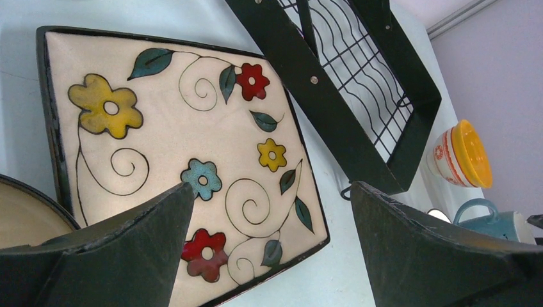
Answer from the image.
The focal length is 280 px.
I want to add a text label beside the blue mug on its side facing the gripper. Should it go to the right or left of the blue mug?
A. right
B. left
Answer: B. left
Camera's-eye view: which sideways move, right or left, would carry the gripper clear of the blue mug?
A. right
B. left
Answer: B. left
